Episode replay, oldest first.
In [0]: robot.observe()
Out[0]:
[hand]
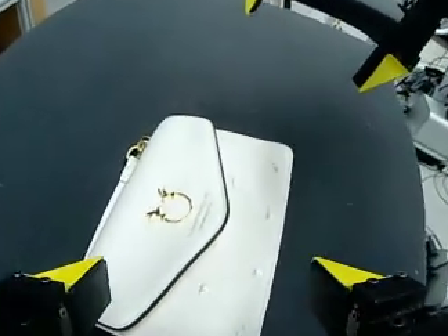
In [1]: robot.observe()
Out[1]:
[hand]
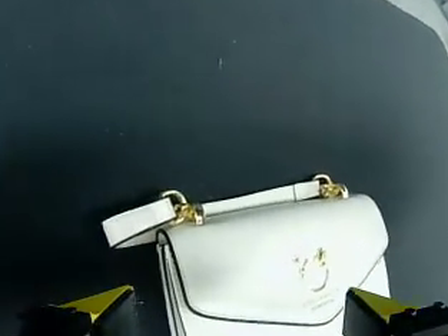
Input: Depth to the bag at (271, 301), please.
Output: 19.6 centimeters, roughly.
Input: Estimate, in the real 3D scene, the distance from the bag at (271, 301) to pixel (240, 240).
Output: Just about 4.8 centimeters.
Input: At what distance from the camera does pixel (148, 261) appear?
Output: 22.2 centimeters, roughly.
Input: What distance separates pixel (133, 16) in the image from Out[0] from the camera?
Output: Maybe 48.7 centimeters.
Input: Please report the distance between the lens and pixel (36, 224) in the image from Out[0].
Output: 23.9 centimeters or so.
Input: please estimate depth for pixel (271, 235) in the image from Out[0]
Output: Depth: 22.6 centimeters.
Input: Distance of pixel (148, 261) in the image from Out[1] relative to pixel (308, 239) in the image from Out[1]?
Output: Straight line: 12.6 centimeters.
